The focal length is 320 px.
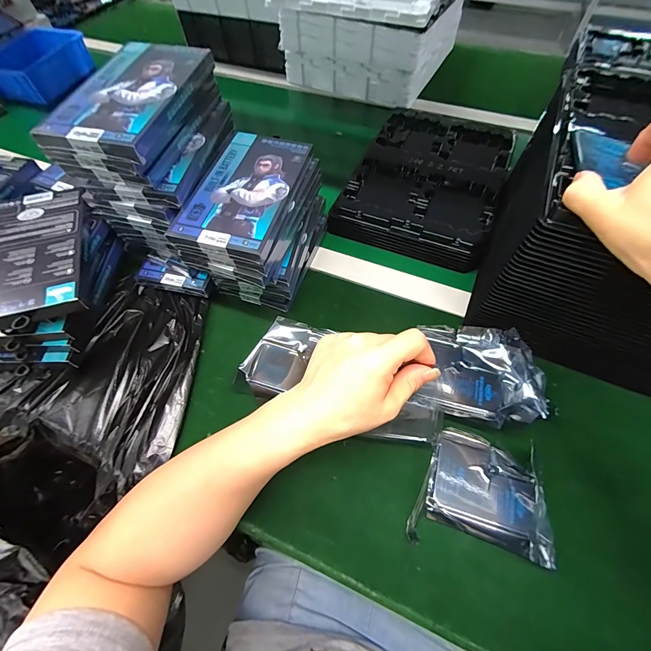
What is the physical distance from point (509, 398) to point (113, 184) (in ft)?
1.455

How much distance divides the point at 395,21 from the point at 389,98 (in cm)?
13.1

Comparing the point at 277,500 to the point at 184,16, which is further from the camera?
the point at 184,16

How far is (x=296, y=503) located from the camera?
303 mm

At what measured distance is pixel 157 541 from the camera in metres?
0.242

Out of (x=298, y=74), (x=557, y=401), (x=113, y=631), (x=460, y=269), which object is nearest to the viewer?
(x=113, y=631)

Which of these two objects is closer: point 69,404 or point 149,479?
point 149,479

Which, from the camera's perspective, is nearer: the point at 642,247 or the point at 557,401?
the point at 642,247

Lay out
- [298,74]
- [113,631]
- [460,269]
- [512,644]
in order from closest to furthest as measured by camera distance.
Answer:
[113,631], [512,644], [460,269], [298,74]

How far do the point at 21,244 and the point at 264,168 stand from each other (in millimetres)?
255

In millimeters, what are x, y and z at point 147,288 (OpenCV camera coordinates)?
(-233, -48, 423)

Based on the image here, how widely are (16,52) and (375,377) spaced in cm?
103.5

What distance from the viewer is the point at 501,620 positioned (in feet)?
0.840

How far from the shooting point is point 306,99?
741mm

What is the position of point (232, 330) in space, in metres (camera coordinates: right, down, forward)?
(-0.116, 0.007, 0.404)

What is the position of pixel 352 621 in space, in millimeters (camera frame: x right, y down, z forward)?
(36, 407, 443)

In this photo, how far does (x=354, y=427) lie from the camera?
242 mm

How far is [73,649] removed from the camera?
199 mm

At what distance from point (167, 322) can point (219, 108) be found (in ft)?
0.857

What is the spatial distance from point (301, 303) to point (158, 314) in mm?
182

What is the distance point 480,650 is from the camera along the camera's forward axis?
250 mm

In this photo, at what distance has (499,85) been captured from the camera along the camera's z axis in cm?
64.5

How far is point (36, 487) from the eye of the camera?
0.646m
